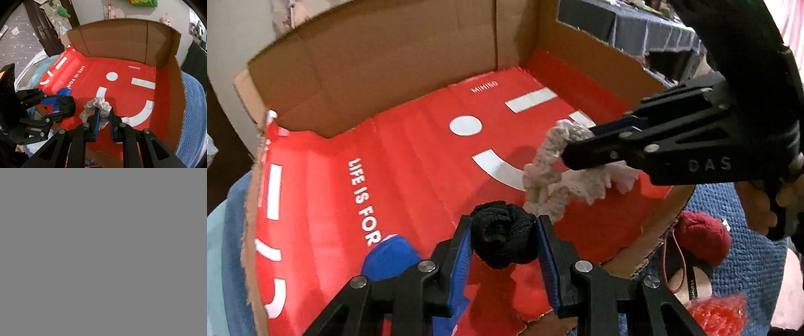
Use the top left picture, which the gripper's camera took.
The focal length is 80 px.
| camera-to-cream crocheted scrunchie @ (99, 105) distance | 10.9 centimetres. |
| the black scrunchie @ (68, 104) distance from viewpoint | 14.0 centimetres. |
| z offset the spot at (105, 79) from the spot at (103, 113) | 10.6 centimetres. |
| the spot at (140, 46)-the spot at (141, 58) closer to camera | The spot at (140, 46). |
